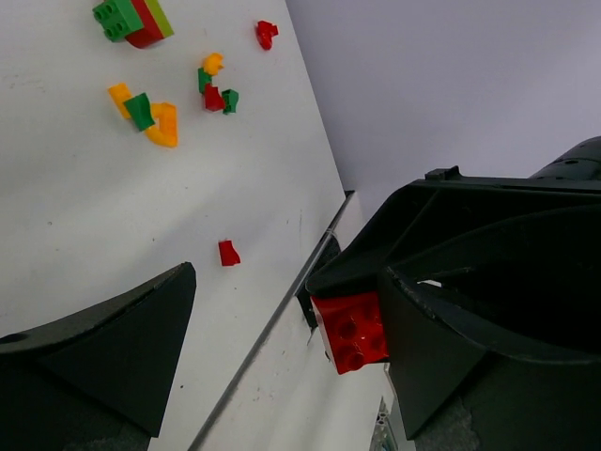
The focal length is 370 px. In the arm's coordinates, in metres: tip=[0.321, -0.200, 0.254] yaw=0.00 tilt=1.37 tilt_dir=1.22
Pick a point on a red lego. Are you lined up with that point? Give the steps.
Red lego: at (349, 321)
Where the gripper would land if lowered straight down: (9, 295)
Error right in the image ≈ 0.019 m
Error up in the image ≈ -0.019 m
Image right, in the arm's axes = (cos(yaw), sin(yaw)) = (cos(0.00), sin(0.00)) = (1.000, 0.000)
Image up, in the arm's axes = (-sin(yaw), cos(yaw)) = (0.000, 1.000)
Move = error right * image right + error up * image up = 0.019 * (1.000, 0.000) + (-0.019) * (0.000, 1.000) = (0.019, -0.019) m
Target = tip + move = (0.321, -0.200) + (0.019, -0.019) = (0.340, -0.219) m
Distance to move = sqrt(0.019^2 + (-0.019)^2) = 0.027 m
Lined up (within 0.02 m)? 0.027 >= 0.02, so no
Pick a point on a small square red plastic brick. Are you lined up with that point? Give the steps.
Small square red plastic brick: at (228, 254)
Where the gripper would land if lowered straight down: (9, 295)
Error right in the image ≈ 0.227 m
Error up in the image ≈ 0.076 m
Image right, in the arm's axes = (cos(yaw), sin(yaw)) = (cos(0.00), sin(0.00)) = (1.000, 0.000)
Image up, in the arm's axes = (-sin(yaw), cos(yaw)) = (0.000, 1.000)
Move = error right * image right + error up * image up = 0.227 * (1.000, 0.000) + 0.076 * (0.000, 1.000) = (0.227, 0.076) m
Target = tip + move = (0.321, -0.200) + (0.227, 0.076) = (0.548, -0.124) m
Distance to move = sqrt(0.227^2 + 0.076^2) = 0.239 m
Lined up (within 0.02 m)? 0.239 >= 0.02, so no
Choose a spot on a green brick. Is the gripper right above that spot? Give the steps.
Green brick: at (138, 105)
Where the gripper would land if lowered straight down: (9, 295)
Error right in the image ≈ 0.058 m
Error up in the image ≈ 0.187 m
Image right, in the arm's axes = (cos(yaw), sin(yaw)) = (cos(0.00), sin(0.00)) = (1.000, 0.000)
Image up, in the arm's axes = (-sin(yaw), cos(yaw)) = (0.000, 1.000)
Move = error right * image right + error up * image up = 0.058 * (1.000, 0.000) + 0.187 * (0.000, 1.000) = (0.058, 0.187) m
Target = tip + move = (0.321, -0.200) + (0.058, 0.187) = (0.379, -0.013) m
Distance to move = sqrt(0.058^2 + 0.187^2) = 0.196 m
Lined up (within 0.02 m)? 0.196 >= 0.02, so no
